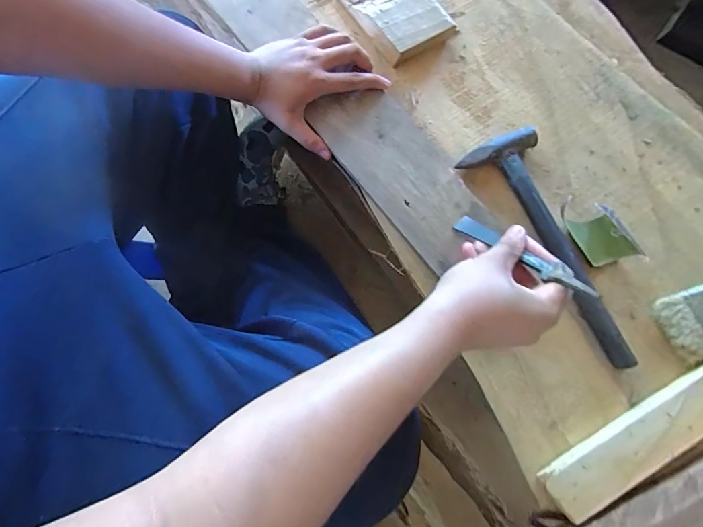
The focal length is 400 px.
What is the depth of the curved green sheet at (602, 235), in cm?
43.1
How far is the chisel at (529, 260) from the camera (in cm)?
36.2
